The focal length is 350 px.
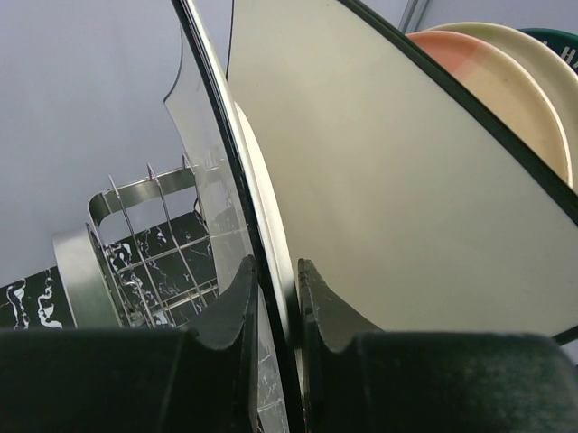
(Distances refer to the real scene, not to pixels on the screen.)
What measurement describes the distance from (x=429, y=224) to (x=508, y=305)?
37 mm

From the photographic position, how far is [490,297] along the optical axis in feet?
0.376

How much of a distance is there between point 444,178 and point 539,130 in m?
0.116

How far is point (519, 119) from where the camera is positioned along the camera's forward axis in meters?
0.200

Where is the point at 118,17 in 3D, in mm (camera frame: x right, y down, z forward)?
(-191, -225, 387)

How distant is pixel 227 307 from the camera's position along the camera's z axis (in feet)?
0.295

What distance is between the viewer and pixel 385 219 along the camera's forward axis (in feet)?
0.488

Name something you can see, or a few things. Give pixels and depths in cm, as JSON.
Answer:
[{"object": "rack", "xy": [135, 244], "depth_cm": 65.3}]

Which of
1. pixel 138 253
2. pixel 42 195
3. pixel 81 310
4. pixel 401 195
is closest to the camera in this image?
pixel 401 195

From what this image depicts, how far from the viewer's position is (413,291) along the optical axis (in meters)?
0.139

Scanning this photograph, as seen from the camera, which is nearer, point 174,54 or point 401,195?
point 401,195

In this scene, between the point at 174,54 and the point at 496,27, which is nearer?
the point at 496,27

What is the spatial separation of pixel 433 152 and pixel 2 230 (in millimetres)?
602

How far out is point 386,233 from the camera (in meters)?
0.149

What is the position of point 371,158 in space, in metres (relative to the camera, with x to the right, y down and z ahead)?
(0.034, -0.026, 0.148)

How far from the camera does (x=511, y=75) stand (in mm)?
197

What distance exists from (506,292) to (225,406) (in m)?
0.096

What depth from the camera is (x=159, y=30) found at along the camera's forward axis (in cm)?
42.2
